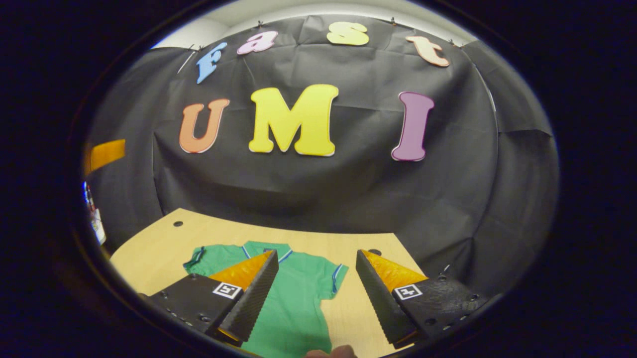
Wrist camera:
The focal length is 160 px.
- Which one is closer to the lens, the green polo shirt near [293, 298] or point [385, 281], in this image?
(a) the green polo shirt near [293, 298]
(b) point [385, 281]
- b
- Which one is closer to the lens, point [406, 128] or point [340, 216], in this image?
(a) point [406, 128]
(b) point [340, 216]
- a
- Estimate the camera's range to point [423, 226].
(a) 0.578 m
(b) 1.206 m
(c) 5.245 m
(d) 2.515 m
- a
- What's the z-distance of point [410, 165] from the camera?
(a) 1.955 m
(b) 1.042 m
(c) 0.296 m
(d) 0.556 m
- d
- Report the depth value at point [354, 140].
(a) 1.486 m
(b) 0.905 m
(c) 2.441 m
(d) 0.551 m
- d
- Where along the depth axis is point [279, 129], counting from the camera?
(a) 0.264 m
(b) 0.562 m
(c) 0.385 m
- b
- If you stretched a string from point [423, 226] straight to point [354, 140], how long would it be?
(a) 0.525 m
(b) 0.859 m
- a
- Judging from the image, how far is the green polo shirt near [293, 298] from point [385, 281]?
(a) 0.169 m
(b) 0.082 m
(c) 0.345 m
- c
